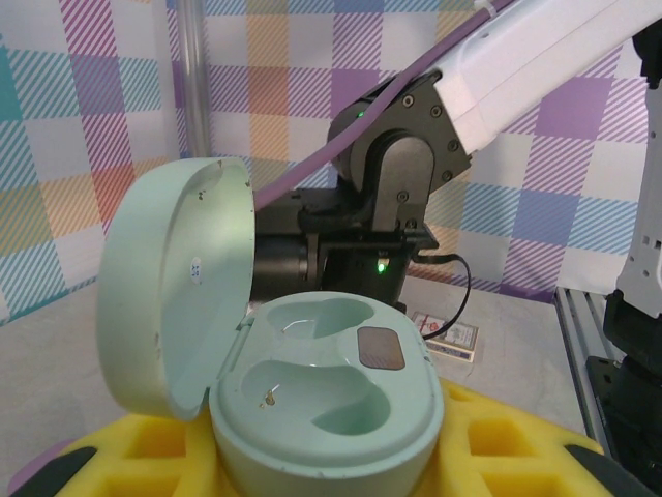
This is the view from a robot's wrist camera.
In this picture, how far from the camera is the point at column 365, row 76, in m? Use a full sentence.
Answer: Along the camera's viewing axis, the point at column 365, row 76 is 0.715 m out.
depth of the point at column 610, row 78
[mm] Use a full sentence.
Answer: The depth of the point at column 610, row 78 is 586 mm.
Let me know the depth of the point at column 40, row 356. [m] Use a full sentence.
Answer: The z-distance from the camera to the point at column 40, row 356 is 0.485 m.
